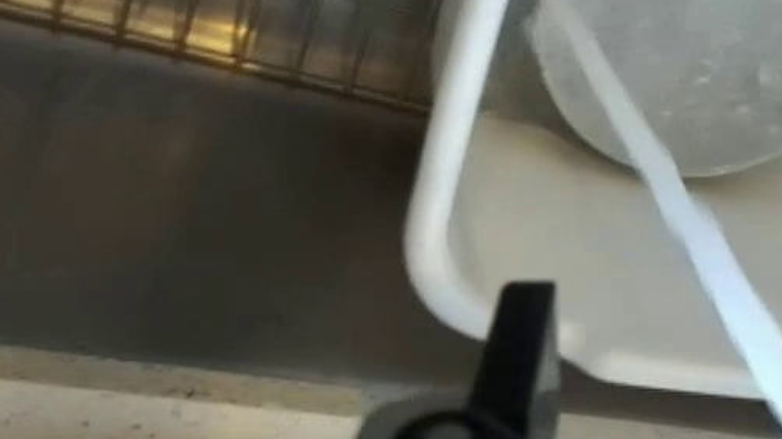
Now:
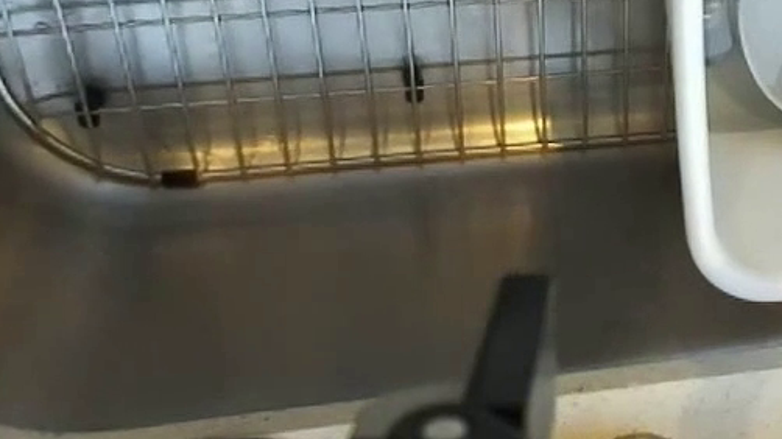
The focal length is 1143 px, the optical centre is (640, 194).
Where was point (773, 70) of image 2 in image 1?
[565, 63]
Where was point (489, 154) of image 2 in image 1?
[158, 49]
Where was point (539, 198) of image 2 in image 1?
[211, 128]
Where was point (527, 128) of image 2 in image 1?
[222, 31]
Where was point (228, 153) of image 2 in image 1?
out of view
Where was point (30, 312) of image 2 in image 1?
out of view
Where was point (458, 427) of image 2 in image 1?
on the gripper
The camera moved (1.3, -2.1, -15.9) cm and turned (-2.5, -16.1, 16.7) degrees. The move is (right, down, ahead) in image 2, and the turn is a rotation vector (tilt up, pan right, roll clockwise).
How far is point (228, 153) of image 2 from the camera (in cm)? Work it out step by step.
Same point in image 1: out of view, so can't triangulate
Depth: about 72.3 cm
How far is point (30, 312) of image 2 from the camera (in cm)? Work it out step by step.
Same point in image 1: out of view, so can't triangulate
Depth: about 61.1 cm
